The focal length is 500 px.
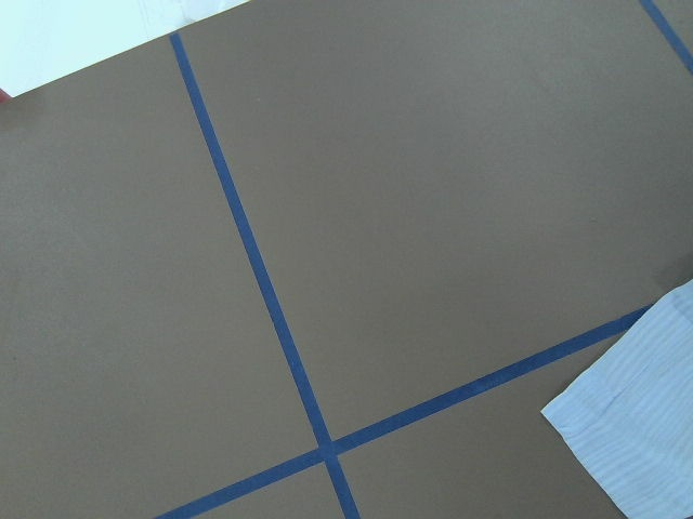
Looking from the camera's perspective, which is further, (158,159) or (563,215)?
(158,159)

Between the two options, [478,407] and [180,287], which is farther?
[180,287]

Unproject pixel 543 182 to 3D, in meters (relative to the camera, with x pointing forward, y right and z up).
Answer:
(0.404, 0.157, 0.065)

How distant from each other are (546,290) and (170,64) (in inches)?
15.07

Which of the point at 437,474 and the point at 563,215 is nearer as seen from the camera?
the point at 437,474

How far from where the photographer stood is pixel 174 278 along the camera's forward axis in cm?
40.9

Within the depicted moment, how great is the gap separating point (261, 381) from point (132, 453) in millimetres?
109

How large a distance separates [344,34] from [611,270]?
0.995 ft

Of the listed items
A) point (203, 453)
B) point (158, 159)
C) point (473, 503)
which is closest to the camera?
point (473, 503)

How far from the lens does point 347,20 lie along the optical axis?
45.9 cm

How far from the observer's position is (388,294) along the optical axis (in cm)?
39.1

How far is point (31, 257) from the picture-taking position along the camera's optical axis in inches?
16.70

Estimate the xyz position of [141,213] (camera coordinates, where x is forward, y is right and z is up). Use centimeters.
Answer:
(42.7, -17.4, 4.2)

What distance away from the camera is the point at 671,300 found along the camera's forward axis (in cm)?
36.8

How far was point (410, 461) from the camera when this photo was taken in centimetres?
35.9

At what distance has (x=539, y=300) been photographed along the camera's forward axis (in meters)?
0.381

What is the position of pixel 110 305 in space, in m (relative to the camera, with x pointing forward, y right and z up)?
(0.408, -0.191, -0.035)

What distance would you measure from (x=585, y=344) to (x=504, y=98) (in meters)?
0.211

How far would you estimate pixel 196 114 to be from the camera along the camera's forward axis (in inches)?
17.61

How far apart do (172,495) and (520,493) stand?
0.812 feet

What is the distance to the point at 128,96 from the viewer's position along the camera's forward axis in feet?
1.502

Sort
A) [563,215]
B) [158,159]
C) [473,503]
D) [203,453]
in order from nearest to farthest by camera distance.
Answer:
[473,503], [203,453], [563,215], [158,159]

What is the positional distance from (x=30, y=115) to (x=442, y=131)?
1.226ft
